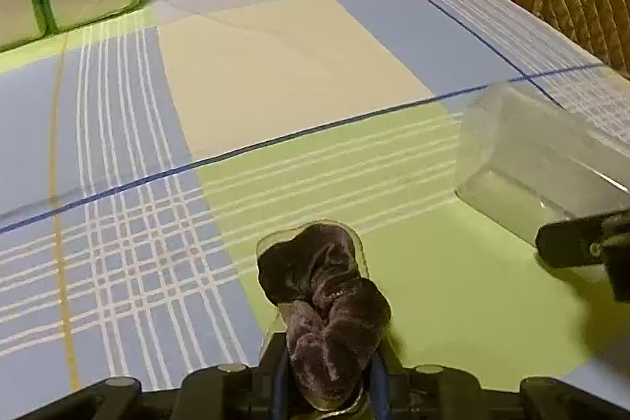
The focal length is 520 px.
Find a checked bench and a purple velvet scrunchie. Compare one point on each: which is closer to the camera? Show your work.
Checked bench: at (278, 89), depth ~ 30.3 cm
Purple velvet scrunchie: at (323, 311), depth ~ 14.8 cm
Depths: 14.8 < 30.3
Answer: purple velvet scrunchie
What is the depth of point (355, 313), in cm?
14.2
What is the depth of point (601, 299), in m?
0.201
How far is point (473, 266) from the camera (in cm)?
21.4
